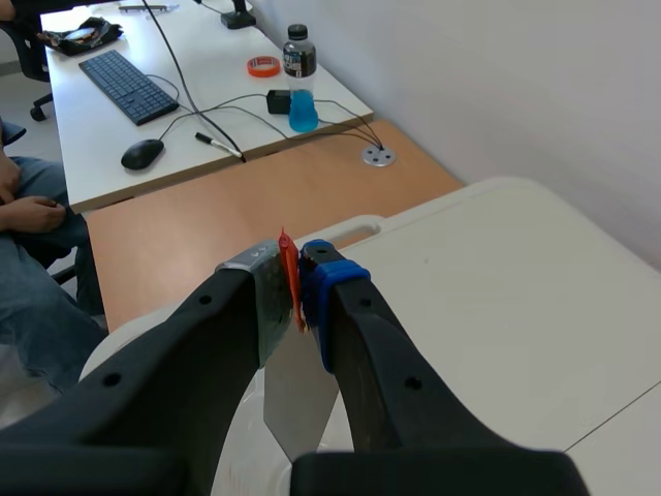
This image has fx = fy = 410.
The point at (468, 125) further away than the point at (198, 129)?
No.
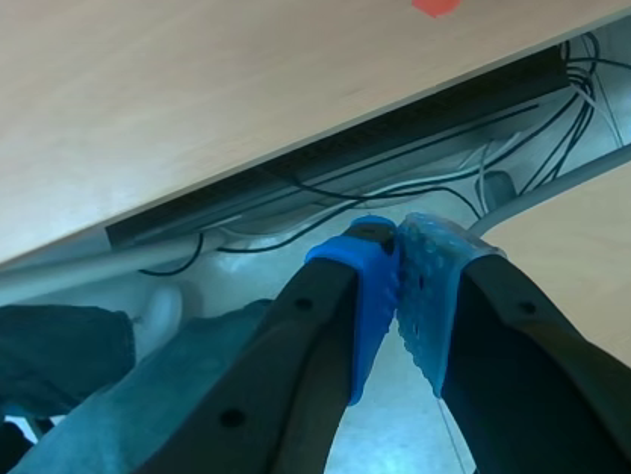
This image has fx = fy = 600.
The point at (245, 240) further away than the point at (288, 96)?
Yes.
